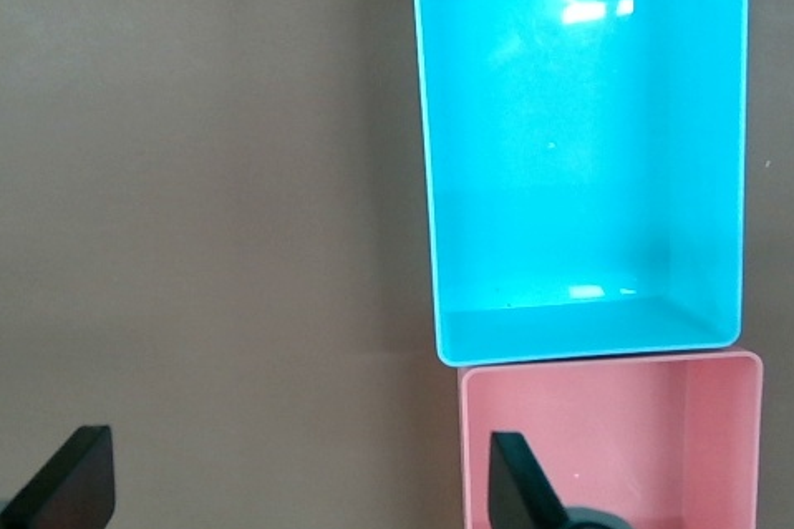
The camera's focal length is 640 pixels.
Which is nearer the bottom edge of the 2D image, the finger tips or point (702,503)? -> point (702,503)
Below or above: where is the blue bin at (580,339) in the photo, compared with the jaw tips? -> above
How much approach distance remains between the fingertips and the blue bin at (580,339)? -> 35.8 centimetres
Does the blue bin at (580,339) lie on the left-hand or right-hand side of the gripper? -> right
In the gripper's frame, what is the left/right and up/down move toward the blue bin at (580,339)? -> 20.7 centimetres to the right, 8.8 centimetres down
